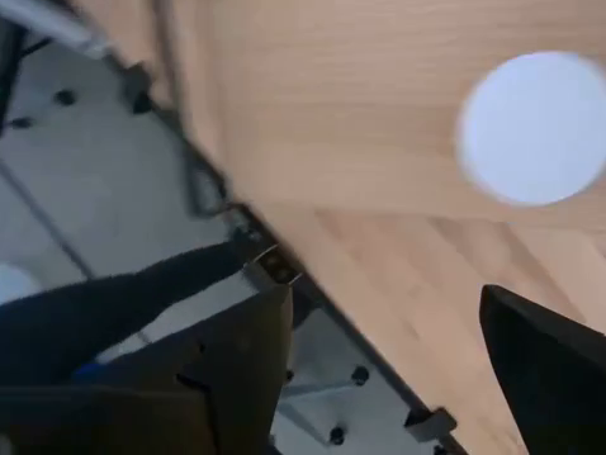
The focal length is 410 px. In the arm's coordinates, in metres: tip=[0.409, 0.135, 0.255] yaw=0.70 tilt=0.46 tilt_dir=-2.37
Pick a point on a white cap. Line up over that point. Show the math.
White cap: pixel (539, 126)
Going straight down, the gripper lands at: (474, 189)
Gap right in the picture: about 0.027 m
Gap up in the picture: about 0.041 m
Picture right, in the arm's axes = (cos(yaw), sin(yaw)) = (cos(0.70), sin(0.70)) = (0.765, 0.644)
Picture up, in the arm's axes = (-sin(yaw), cos(yaw)) = (-0.644, 0.765)
Move = gap right * picture right + gap up * picture up = 0.027 * (0.765, 0.644) + 0.041 * (-0.644, 0.765) = (-0.006, 0.049) m
Target = tip + move = (0.409, 0.135) + (-0.006, 0.049) = (0.403, 0.184) m
Length of the move = sqrt((-0.006)^2 + 0.049^2) = 0.049 m
Lined up already (within 0.02 m)? 0.049 >= 0.02, so no
